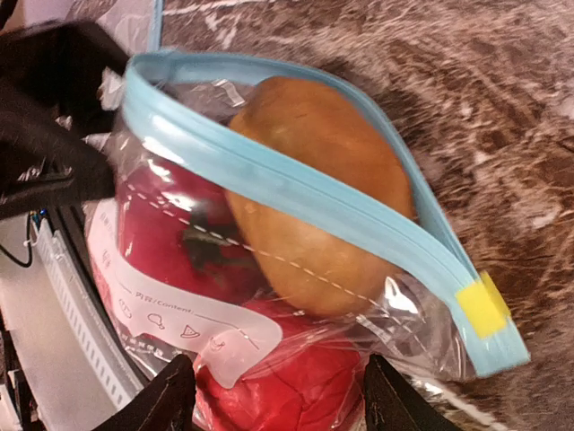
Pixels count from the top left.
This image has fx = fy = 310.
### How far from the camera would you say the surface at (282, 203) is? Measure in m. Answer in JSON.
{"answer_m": 0.078}

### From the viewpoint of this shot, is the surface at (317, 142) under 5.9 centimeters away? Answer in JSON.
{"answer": false}

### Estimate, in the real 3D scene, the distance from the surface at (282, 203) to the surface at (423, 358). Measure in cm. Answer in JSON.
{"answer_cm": 9.6}

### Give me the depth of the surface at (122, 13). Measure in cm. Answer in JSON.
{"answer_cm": 25.5}

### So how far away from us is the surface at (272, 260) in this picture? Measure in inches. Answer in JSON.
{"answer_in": 3.3}

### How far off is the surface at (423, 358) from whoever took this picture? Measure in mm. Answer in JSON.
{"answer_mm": 113}

